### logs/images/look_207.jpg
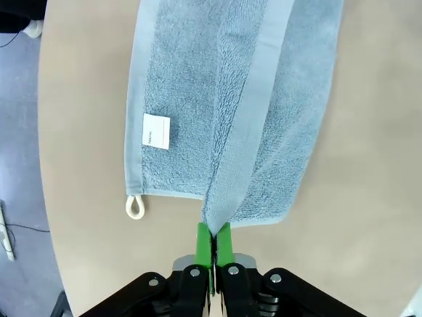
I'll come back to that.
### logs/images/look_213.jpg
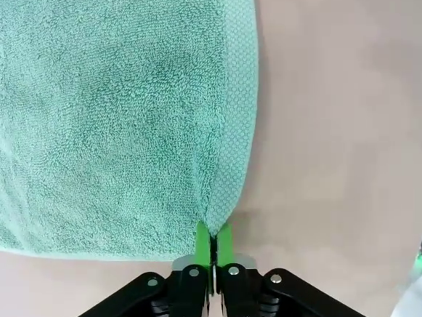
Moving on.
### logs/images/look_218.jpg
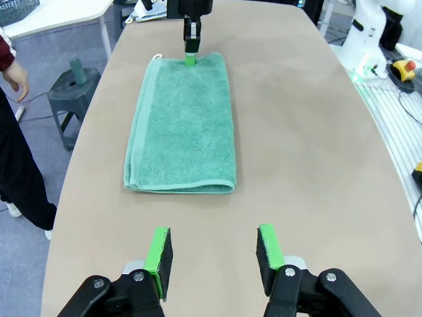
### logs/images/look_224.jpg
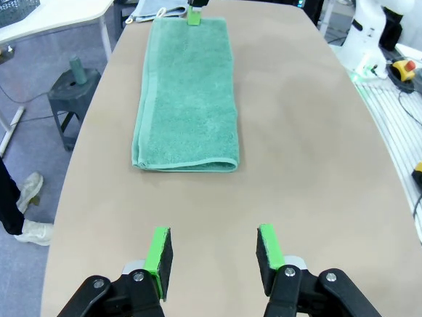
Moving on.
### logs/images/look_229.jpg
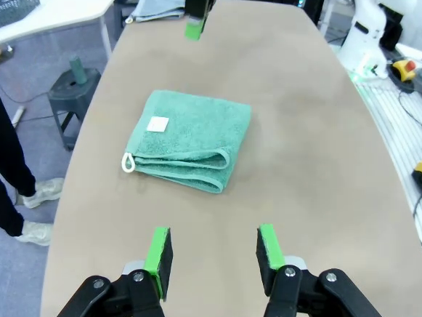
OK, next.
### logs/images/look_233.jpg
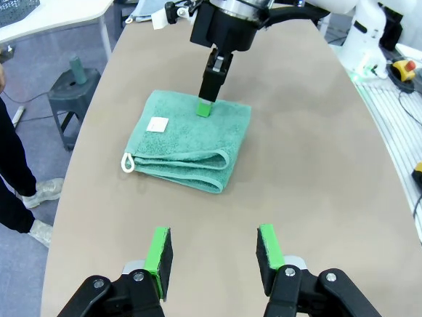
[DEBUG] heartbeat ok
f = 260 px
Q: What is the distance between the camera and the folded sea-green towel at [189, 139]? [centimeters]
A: 43.0 cm
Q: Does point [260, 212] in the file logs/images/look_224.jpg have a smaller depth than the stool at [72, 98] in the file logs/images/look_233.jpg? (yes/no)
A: yes
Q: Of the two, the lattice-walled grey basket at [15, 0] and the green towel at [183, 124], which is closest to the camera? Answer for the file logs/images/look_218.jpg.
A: the green towel
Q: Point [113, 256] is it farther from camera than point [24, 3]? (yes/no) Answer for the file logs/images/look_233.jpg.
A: no
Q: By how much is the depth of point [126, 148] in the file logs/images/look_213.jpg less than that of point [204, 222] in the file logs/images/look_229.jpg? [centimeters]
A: 20.9 cm
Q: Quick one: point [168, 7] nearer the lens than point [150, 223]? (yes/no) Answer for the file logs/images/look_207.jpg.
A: yes
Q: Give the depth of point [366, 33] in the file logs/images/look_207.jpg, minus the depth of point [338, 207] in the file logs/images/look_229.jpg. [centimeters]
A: -15.8 cm
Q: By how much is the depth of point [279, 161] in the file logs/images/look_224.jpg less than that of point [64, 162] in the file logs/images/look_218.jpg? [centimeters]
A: 105.2 cm
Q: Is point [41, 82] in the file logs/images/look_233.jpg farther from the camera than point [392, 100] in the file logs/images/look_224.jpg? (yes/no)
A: yes
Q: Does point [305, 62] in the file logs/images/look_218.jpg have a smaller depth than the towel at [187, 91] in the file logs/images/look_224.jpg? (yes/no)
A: no
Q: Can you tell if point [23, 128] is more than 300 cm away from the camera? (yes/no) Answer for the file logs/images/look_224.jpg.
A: no
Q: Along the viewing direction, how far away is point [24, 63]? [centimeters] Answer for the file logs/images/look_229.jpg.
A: 217.0 cm
